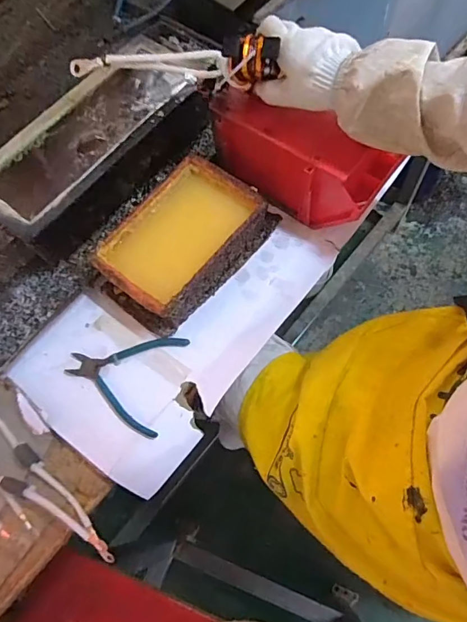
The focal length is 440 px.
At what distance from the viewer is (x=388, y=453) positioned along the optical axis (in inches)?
18.17

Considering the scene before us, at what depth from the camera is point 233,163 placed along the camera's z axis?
0.625 metres

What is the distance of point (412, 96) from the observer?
0.418 metres

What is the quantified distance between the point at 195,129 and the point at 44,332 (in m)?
0.368

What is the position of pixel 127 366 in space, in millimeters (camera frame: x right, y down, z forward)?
(-131, 70, 565)

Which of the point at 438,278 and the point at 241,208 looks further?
the point at 438,278

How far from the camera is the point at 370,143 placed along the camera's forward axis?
19.40 inches

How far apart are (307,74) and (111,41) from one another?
1.550 feet

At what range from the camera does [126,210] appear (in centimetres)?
65.9

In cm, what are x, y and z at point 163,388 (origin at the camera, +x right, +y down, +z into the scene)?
(-8.4, 9.5, 54.9)

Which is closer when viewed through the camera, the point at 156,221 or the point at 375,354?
the point at 375,354

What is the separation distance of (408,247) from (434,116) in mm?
1129

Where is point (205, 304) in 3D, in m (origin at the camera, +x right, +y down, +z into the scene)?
(-0.034, -0.008, 0.593)

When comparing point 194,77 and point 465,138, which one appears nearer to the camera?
point 465,138

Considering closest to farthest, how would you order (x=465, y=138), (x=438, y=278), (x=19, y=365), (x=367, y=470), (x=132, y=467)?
1. (x=465, y=138)
2. (x=367, y=470)
3. (x=132, y=467)
4. (x=19, y=365)
5. (x=438, y=278)

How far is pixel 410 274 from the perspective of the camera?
1432 mm

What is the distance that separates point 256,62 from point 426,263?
1.144m

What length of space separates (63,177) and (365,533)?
563mm

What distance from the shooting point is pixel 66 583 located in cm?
54.2

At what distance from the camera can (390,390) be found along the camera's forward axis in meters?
0.500

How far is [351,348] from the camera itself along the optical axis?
53.8cm

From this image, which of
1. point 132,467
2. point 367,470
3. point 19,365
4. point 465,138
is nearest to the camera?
point 465,138

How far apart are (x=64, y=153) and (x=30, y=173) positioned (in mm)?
51
